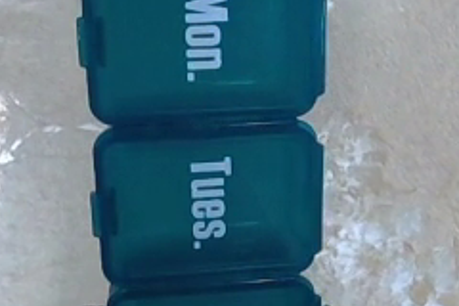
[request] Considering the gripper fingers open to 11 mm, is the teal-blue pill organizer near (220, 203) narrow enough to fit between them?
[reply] no
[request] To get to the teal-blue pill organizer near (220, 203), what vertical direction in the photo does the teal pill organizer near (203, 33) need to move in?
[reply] down
